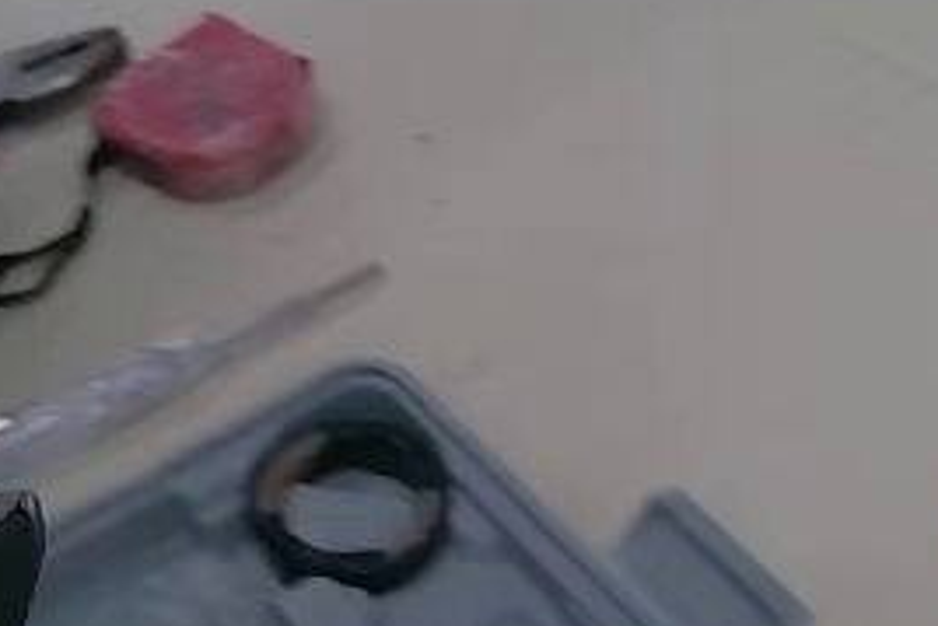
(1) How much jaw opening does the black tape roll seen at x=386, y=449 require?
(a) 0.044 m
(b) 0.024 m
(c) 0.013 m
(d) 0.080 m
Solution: (a) 0.044 m
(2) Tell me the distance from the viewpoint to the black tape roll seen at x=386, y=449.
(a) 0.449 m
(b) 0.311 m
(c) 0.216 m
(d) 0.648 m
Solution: (b) 0.311 m
